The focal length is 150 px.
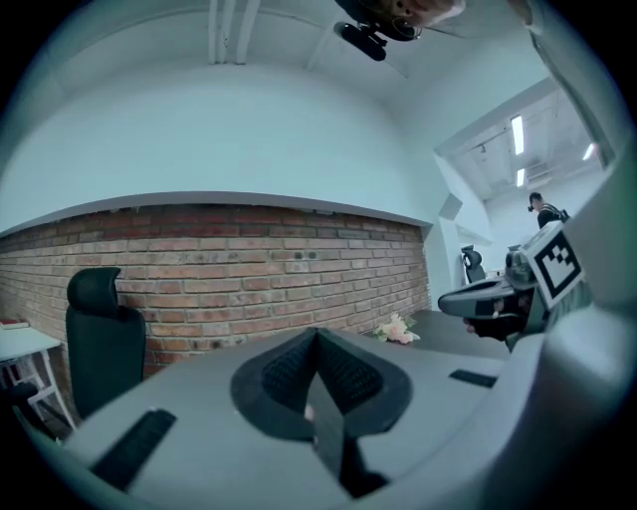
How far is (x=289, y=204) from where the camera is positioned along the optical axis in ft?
2.104

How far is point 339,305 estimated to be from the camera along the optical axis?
72.5 centimetres

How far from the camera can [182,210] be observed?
0.502m

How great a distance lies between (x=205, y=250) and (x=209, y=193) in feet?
0.739

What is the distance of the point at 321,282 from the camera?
0.710m

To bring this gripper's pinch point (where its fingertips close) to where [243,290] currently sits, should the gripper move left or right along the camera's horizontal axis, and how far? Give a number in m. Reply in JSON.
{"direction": "left", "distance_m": 0.312}

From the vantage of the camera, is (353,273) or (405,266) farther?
(405,266)

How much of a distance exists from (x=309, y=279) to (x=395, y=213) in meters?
0.651

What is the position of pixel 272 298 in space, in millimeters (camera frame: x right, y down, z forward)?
(-194, 182, 604)

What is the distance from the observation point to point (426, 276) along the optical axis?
42.89 inches

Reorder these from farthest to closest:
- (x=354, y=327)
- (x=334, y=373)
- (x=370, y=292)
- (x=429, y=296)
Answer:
(x=429, y=296)
(x=370, y=292)
(x=354, y=327)
(x=334, y=373)

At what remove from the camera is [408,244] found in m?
1.053

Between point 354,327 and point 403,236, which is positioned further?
point 403,236

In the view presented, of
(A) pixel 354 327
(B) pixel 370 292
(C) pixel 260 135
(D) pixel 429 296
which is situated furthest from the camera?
(D) pixel 429 296

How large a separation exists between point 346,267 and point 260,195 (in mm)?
538

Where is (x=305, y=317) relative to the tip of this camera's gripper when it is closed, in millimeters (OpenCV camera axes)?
(-68, 226, 535)

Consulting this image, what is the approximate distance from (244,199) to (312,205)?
0.977 feet

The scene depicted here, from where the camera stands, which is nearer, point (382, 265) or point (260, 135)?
point (260, 135)

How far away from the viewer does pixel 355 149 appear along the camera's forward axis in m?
0.814

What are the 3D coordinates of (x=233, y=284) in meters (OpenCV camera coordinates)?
(-0.341, 0.118, 0.551)

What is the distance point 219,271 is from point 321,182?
0.585 meters

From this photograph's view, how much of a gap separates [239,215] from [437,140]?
1666mm

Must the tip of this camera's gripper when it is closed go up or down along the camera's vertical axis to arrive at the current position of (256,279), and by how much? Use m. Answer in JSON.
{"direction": "down", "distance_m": 0.047}

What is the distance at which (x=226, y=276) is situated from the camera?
0.546 m

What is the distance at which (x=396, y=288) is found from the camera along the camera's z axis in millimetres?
912

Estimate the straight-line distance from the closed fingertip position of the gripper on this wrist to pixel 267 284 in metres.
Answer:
0.549

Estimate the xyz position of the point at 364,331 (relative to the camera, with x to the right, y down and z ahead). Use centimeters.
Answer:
(25.4, 41.9, 75.5)
